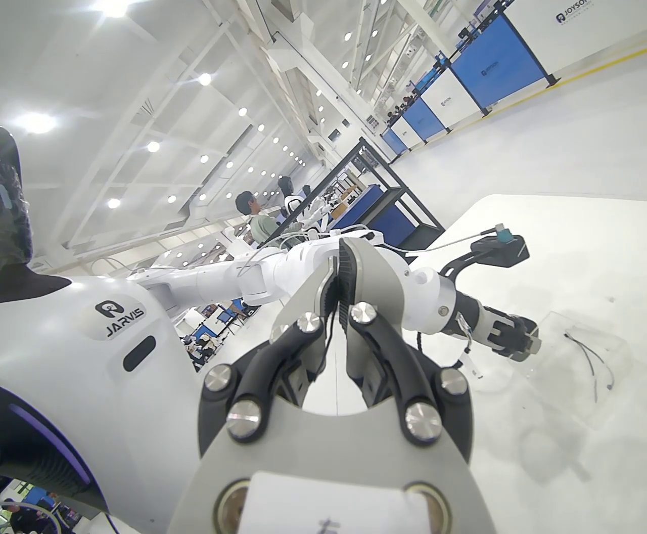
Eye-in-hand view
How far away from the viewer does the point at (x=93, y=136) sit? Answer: approximately 2713 millimetres
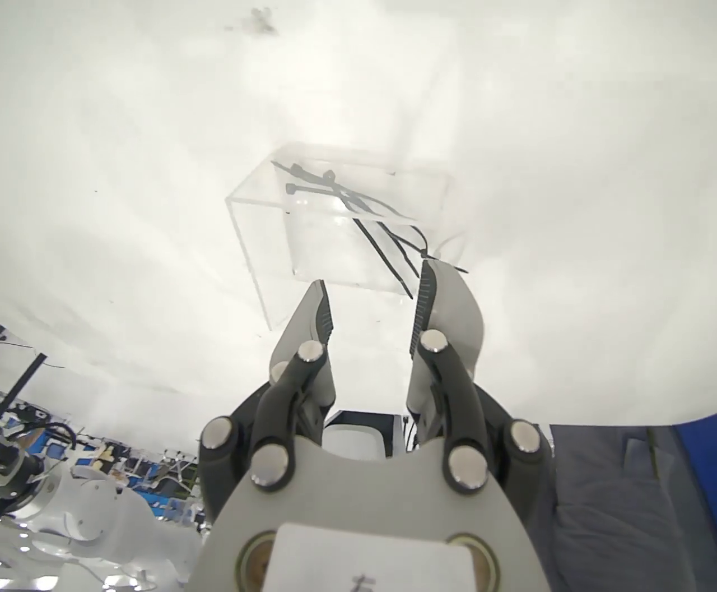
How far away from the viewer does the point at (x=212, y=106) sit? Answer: approximately 109 millimetres
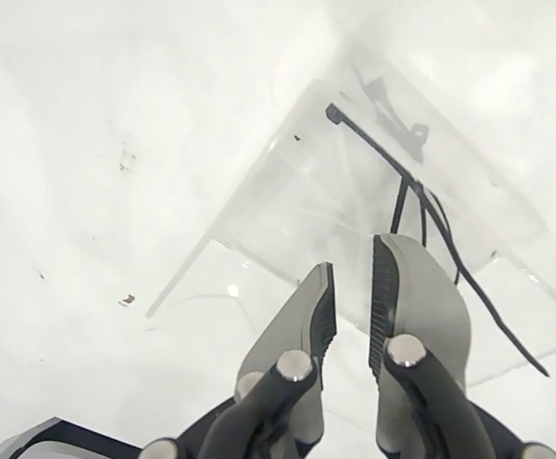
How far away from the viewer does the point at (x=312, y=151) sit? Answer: approximately 115 millimetres
